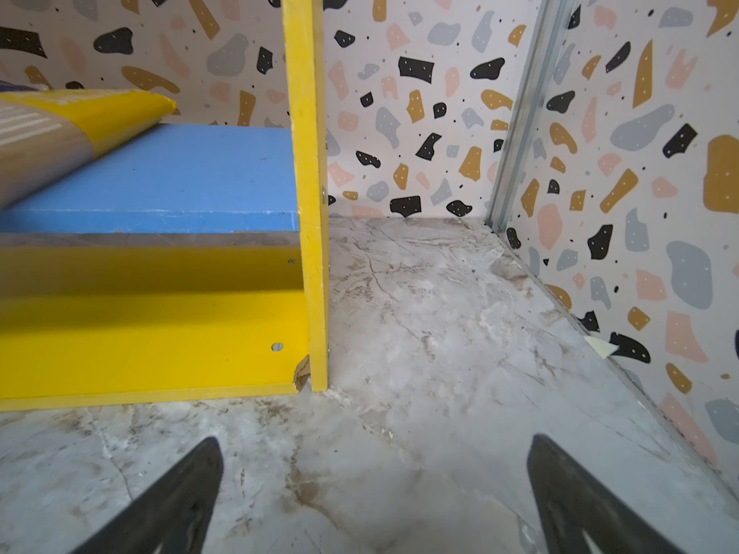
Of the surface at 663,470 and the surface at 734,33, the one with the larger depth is the surface at 734,33.
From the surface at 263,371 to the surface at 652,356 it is 378 mm.
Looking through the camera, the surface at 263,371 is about 245 mm away.
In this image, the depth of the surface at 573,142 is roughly 407 mm.
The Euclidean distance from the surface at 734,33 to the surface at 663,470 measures 332 mm.
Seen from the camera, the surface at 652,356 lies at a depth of 312 mm.
